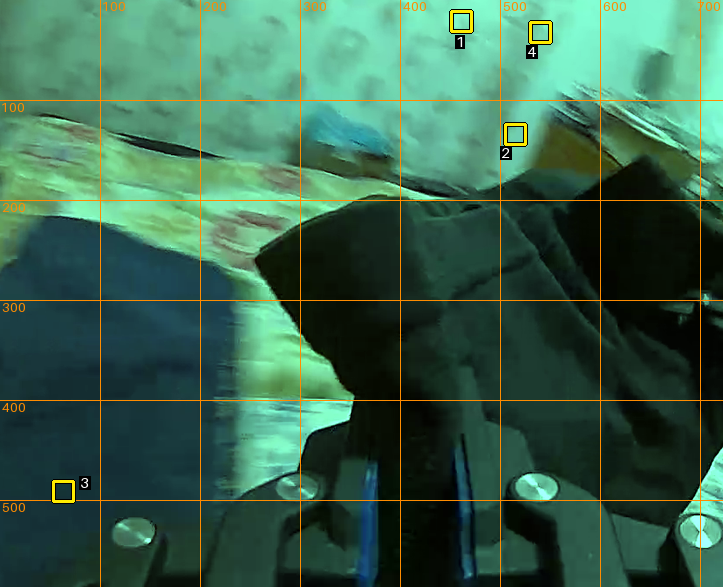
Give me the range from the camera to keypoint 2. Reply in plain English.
Estimated at 2.209 m.
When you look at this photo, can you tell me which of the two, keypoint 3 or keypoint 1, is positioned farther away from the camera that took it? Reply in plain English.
Keypoint 1 is more distant.
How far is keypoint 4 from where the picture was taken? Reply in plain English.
It's 1.925 m away.
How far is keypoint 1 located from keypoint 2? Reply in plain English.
0.582 m or so.
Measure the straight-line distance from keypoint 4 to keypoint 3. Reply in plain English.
roughly 2.249 m
